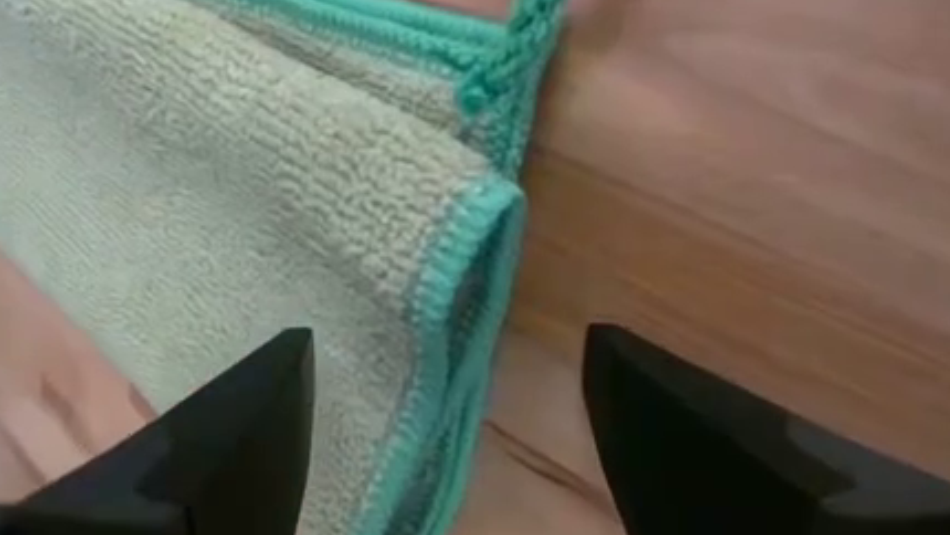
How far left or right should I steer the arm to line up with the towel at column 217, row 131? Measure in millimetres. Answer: Left: 44 mm
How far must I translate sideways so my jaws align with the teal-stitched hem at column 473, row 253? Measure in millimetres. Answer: Right: 2 mm
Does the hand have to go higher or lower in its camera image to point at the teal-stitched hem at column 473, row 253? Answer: Up
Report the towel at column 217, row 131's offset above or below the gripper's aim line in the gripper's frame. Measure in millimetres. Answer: Up: 26 mm
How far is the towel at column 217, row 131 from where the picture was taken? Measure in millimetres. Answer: About 139 mm
